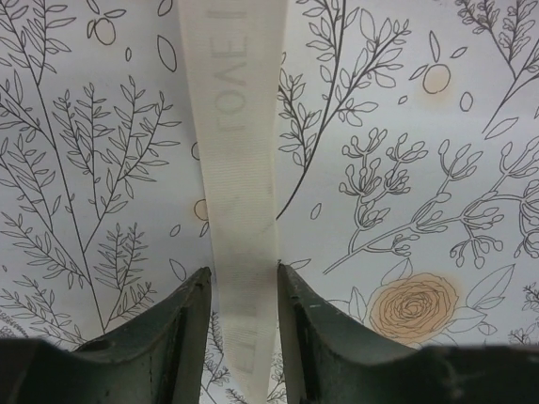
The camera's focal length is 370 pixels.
**Question:** To come in line with the stationary gripper, must the paper at (415, 102) move to the left?
**Answer:** Yes.

**Question:** To get to the cream gold-lettered ribbon at (233, 38) in this view, which way must the paper at (415, 102) slide, left or right?
**Answer:** Left.

